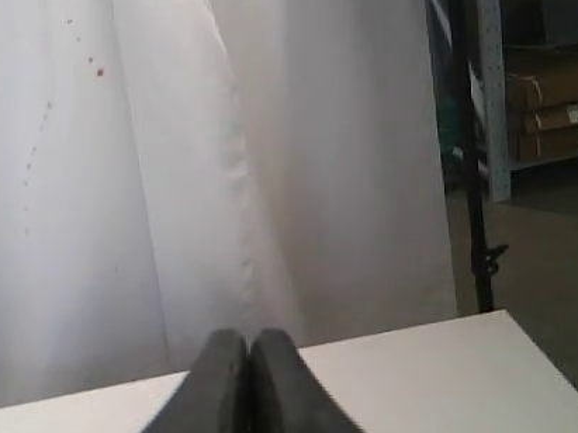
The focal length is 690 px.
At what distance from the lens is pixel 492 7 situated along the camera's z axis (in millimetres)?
2812

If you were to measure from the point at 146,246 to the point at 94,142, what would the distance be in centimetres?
14.9

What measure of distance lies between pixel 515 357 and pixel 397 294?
0.359 m

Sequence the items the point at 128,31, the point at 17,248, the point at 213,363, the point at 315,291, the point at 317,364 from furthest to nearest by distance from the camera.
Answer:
the point at 315,291, the point at 17,248, the point at 128,31, the point at 317,364, the point at 213,363

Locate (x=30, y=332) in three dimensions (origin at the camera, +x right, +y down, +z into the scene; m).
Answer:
(-0.346, 0.155, 0.905)

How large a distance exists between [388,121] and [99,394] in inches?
20.77

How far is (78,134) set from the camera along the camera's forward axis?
843 mm

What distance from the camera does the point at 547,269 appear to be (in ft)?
7.428

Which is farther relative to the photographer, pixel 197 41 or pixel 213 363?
pixel 197 41

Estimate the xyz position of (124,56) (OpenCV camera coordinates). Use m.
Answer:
(-0.196, -0.190, 0.816)

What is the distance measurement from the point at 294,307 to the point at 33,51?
0.464 metres

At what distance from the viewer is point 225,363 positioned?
3.95 inches

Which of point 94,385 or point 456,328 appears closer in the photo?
point 456,328

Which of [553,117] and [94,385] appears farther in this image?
[553,117]

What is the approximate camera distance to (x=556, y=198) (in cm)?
277.7

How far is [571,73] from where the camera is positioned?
2798 mm

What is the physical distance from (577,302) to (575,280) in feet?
0.463

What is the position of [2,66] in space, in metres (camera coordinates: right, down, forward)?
(-0.341, -0.178, 0.808)

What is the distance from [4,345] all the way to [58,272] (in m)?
0.129

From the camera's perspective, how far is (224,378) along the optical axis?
0.096 meters

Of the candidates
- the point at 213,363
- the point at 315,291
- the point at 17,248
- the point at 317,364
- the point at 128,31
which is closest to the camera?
the point at 213,363

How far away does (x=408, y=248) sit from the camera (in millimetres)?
1038

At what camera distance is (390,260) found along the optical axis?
1.025 metres
